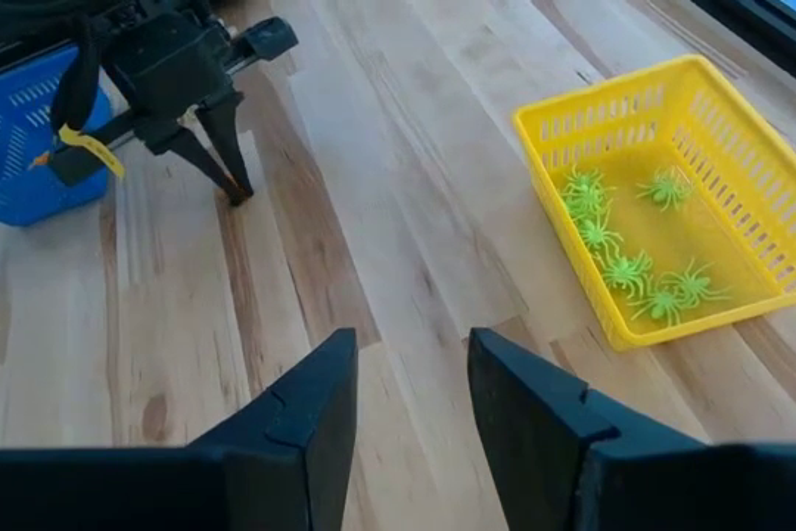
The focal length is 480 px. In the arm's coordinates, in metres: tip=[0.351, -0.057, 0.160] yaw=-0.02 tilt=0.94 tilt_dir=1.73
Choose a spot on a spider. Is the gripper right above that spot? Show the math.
Spider: at (668, 191)
Where the gripper would land: (476, 470)
Gap right in the picture ≈ 0.134 m
Gap up in the picture ≈ 0.153 m
Picture right, in the arm's axes = (cos(yaw), sin(yaw)) = (cos(-0.02), sin(-0.02)) = (1.000, -0.020)
Picture up, in the arm's axes = (-sin(yaw), cos(yaw)) = (0.020, 1.000)
Move = gap right × picture right + gap up × picture up = 0.134 × (1.000, -0.020) + 0.153 × (0.020, 1.000) = (0.137, 0.150) m
Goal = tip + move = (0.351, -0.057) + (0.137, 0.150) = (0.488, 0.093) m
Distance to move = √(0.137² + 0.150²) = 0.203 m
Lined up (within 0.02 m)? 0.203 ≥ 0.02, so no
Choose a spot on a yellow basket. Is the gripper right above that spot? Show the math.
Yellow basket: at (665, 117)
Where the gripper would land: (476, 470)
Gap right in the picture ≈ 0.140 m
Gap up in the picture ≈ 0.195 m
Picture right, in the arm's axes = (cos(yaw), sin(yaw)) = (cos(-0.02), sin(-0.02)) = (1.000, -0.020)
Picture up, in the arm's axes = (-sin(yaw), cos(yaw)) = (0.020, 1.000)
Move = gap right × picture right + gap up × picture up = 0.140 × (1.000, -0.020) + 0.195 × (0.020, 1.000) = (0.144, 0.192) m
Goal = tip + move = (0.351, -0.057) + (0.144, 0.192) = (0.495, 0.135) m
Distance to move = √(0.144² + 0.192²) = 0.240 m
Lined up (within 0.02 m)? 0.240 ≥ 0.02, so no
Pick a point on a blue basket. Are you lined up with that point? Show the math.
Blue basket: at (14, 193)
Where the gripper would land: (476, 470)
Gap right in the picture ≈ -0.336 m
Gap up in the picture ≈ 0.208 m
Picture right, in the arm's axes = (cos(yaw), sin(yaw)) = (cos(-0.02), sin(-0.02)) = (1.000, -0.020)
Picture up, in the arm's axes = (-sin(yaw), cos(yaw)) = (0.020, 1.000)
Move = gap right × picture right + gap up × picture up = -0.336 × (1.000, -0.020) + 0.208 × (0.020, 1.000) = (-0.332, 0.215) m
Goal = tip + move = (0.351, -0.057) + (-0.332, 0.215) = (0.019, 0.158) m
Distance to move = √((-0.332)² + 0.215²) = 0.396 m
Lined up (within 0.02 m)? 0.396 ≥ 0.02, so no
